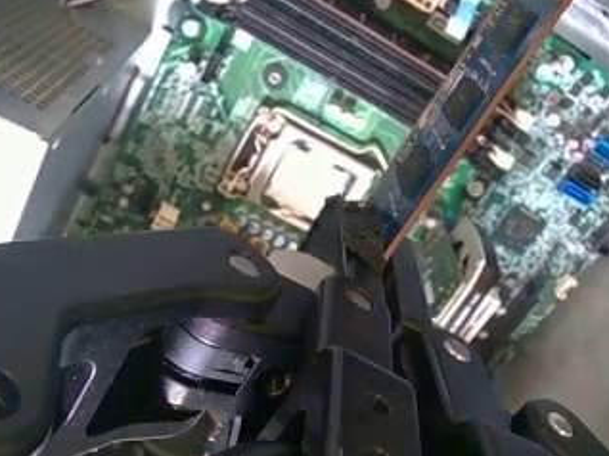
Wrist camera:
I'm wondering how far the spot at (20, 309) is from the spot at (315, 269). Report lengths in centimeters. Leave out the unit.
6.1
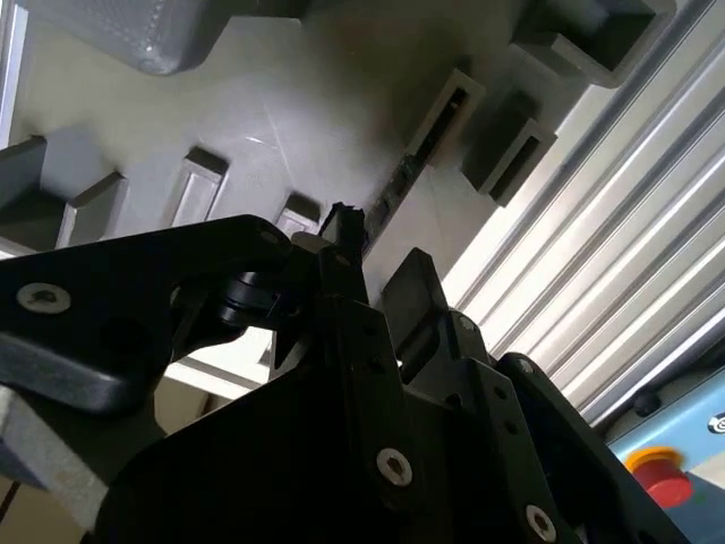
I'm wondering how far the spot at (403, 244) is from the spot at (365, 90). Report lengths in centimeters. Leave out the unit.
7.4
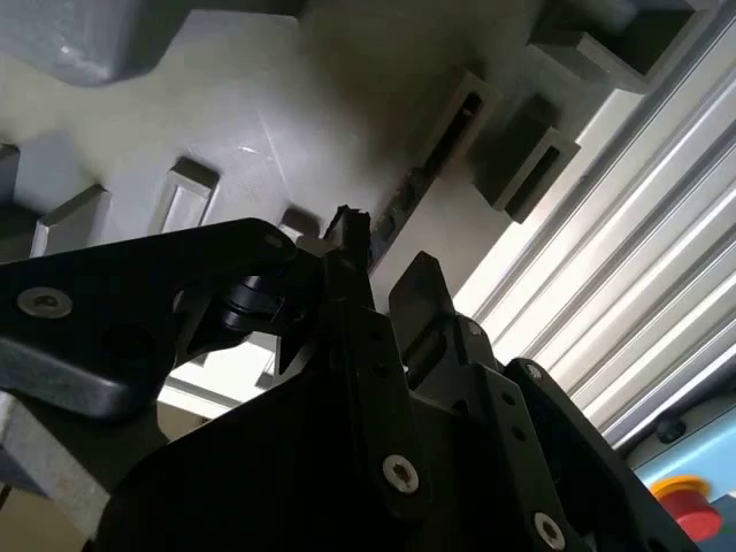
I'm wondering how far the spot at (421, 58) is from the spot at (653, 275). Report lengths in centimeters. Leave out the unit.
15.7
